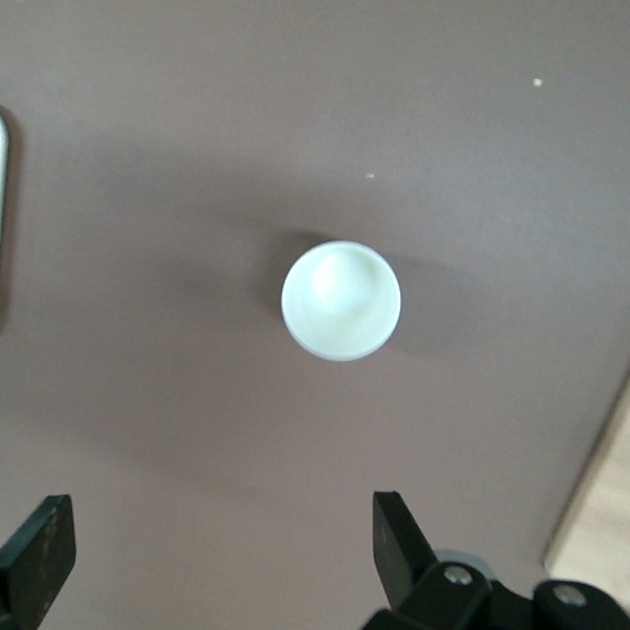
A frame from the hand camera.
how far do I still have to push forward to be even with the bamboo cutting board near (618, 512)
Measure in inches. A rough figure will do. Reply in plain English.
Roughly 8 inches ahead of the tips.
To center the gripper on the bamboo cutting board near (618, 512), go left or right? Reply in plain English.
Easy: right.
